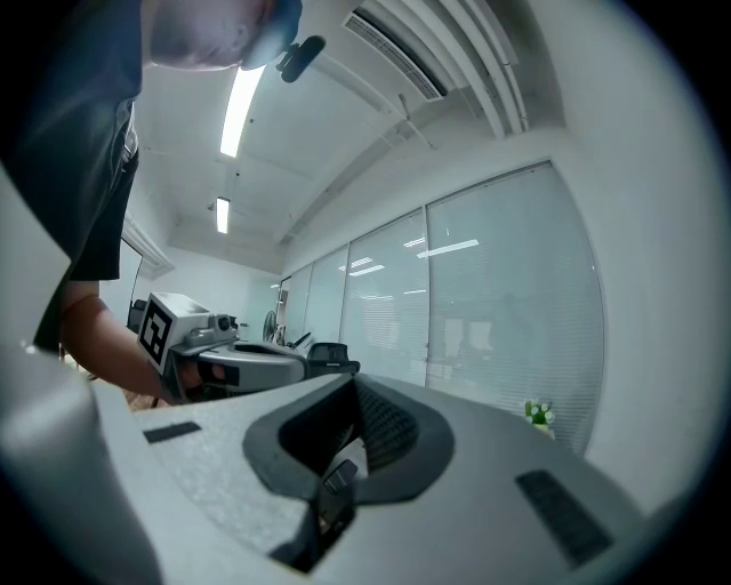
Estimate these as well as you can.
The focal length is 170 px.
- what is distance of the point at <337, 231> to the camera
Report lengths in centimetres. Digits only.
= 259.3
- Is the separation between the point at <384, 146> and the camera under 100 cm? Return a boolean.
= False
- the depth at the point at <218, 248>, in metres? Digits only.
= 3.546
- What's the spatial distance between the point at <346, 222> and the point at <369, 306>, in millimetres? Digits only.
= 1387
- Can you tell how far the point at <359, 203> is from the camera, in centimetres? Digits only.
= 229.4
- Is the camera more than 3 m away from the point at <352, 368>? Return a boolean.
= False
